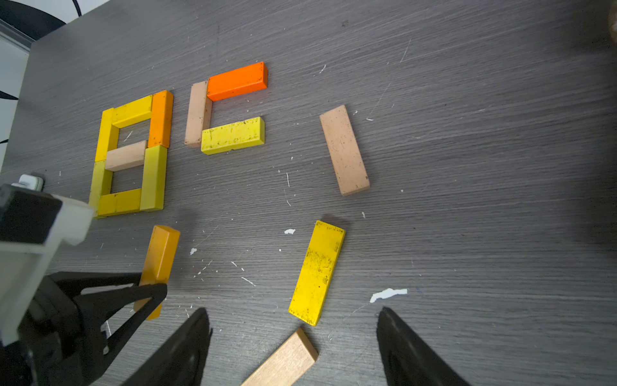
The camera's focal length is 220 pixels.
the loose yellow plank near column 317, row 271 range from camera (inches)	8
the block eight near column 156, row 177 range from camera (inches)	12
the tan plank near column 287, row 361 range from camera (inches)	8
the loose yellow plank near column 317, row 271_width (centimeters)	3
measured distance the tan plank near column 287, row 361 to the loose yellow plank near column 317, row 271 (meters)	0.09
